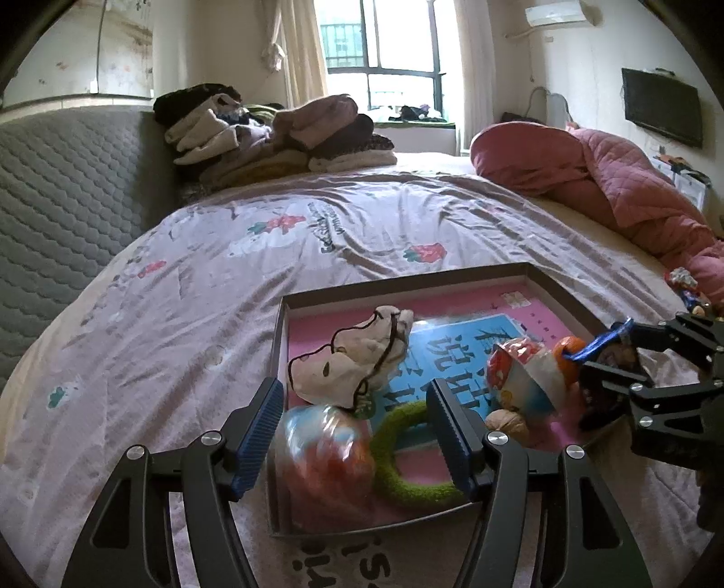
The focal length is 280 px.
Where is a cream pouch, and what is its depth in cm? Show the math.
Pixel: (358, 362)
Edge pixels: (338, 330), (376, 391)
Apparent size = √((376 - 338)² + (391 - 330)²) = 72 px
Physical size ≈ 4.5 cm
Depth = focal length × physical size / apparent size = 280 × 4.5 / 72 = 17.5 cm
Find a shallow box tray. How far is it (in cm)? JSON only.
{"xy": [398, 283], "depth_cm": 29.4}
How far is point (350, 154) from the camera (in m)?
1.02
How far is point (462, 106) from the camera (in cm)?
212.2
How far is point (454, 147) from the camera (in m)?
2.51
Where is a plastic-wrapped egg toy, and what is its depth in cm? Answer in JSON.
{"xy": [324, 457], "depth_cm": 11.9}
